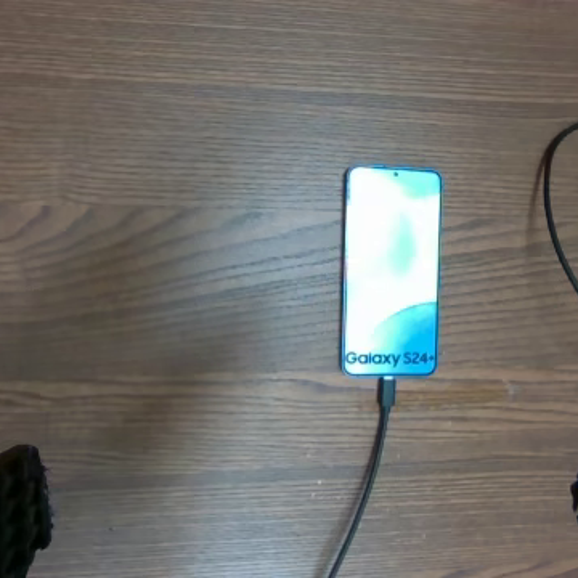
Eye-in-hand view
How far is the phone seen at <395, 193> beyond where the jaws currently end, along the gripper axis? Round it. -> I'd say 32 cm.
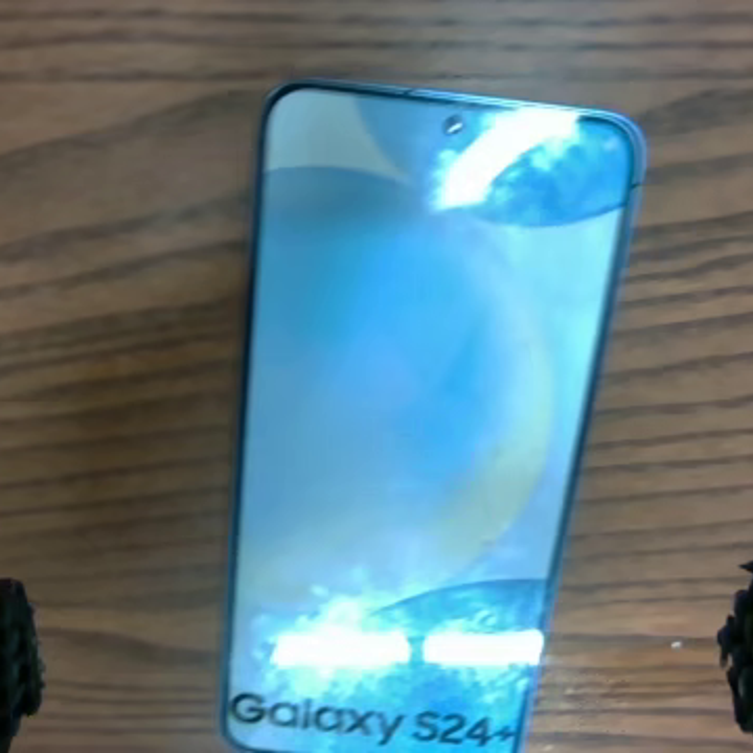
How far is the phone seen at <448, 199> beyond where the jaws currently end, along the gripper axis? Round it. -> I'd say 7 cm.
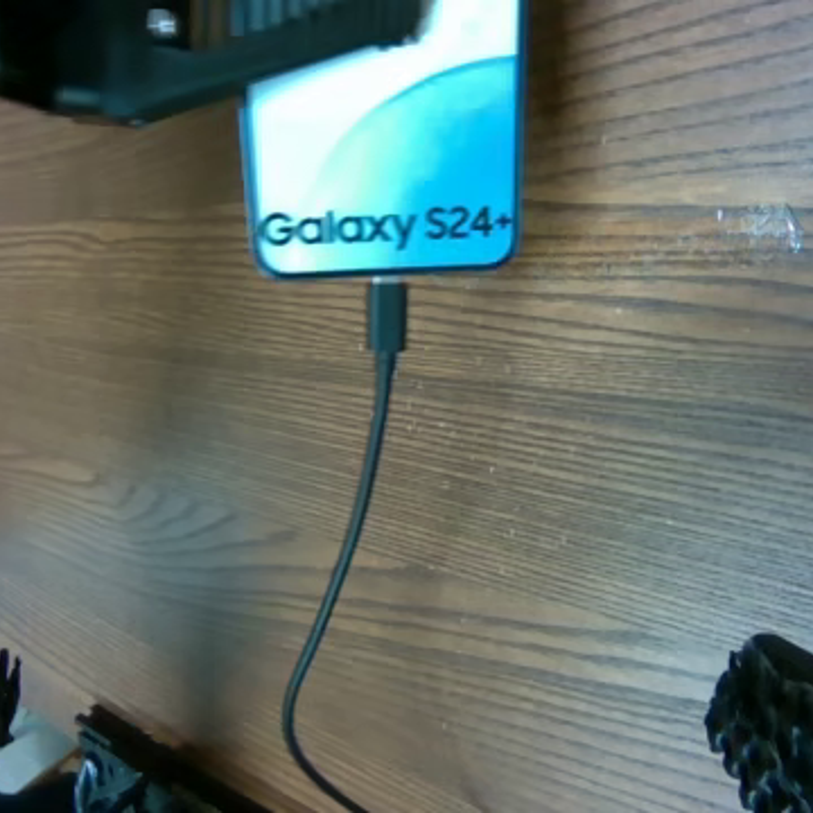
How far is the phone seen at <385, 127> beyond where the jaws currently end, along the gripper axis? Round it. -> I'd say 13 cm.
